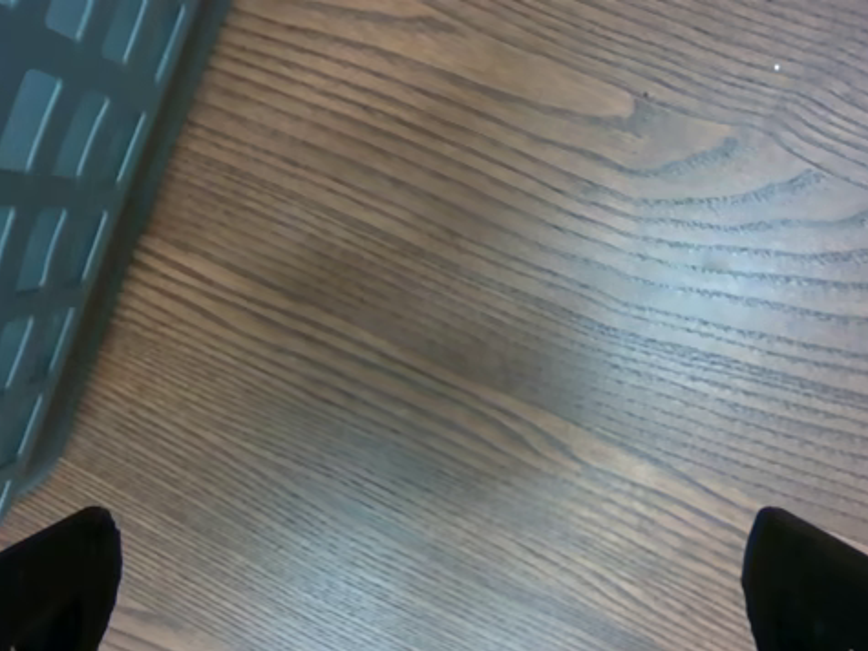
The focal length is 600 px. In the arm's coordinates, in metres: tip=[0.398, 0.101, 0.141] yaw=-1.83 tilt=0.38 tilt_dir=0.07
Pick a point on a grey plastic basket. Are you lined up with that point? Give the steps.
Grey plastic basket: pixel (11, 101)
Where the gripper would land: (468, 379)
Offset right in the image ≈ -0.107 m
Offset up in the image ≈ 0.083 m
Image right, in the arm's axes = (cos(yaw), sin(yaw)) = (cos(-1.83), sin(-1.83)) = (-0.256, -0.967)
Image up, in the arm's axes = (-sin(yaw), cos(yaw)) = (0.967, -0.256)
Move = offset right × image right + offset up × image up = -0.107 × (-0.256, -0.967) + 0.083 × (0.967, -0.256) = (0.108, 0.082) m
Target = tip + move = (0.398, 0.101) + (0.108, 0.082) = (0.506, 0.183) m
Distance to move = √(0.108² + 0.082²) = 0.136 m
Lined up (within 0.02 m)? 0.136 ≥ 0.02, so no
